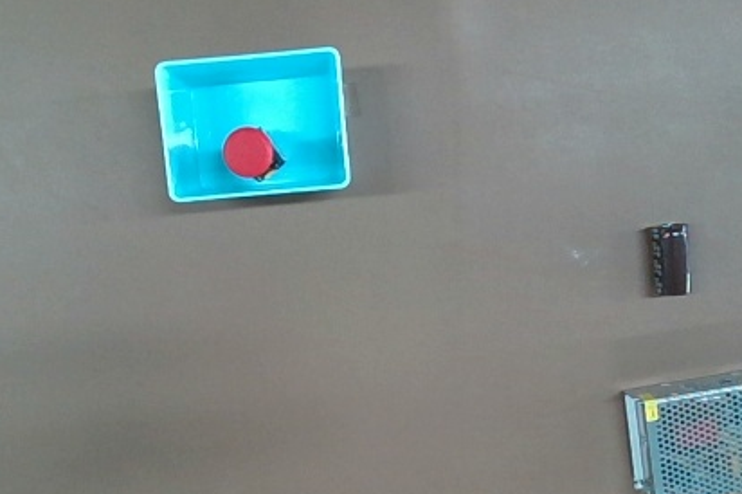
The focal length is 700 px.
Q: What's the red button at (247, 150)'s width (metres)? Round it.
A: The span of the red button at (247, 150) from edge to edge is 0.04m.
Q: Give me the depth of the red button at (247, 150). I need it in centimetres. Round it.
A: The camera is separated from the red button at (247, 150) by 54cm.
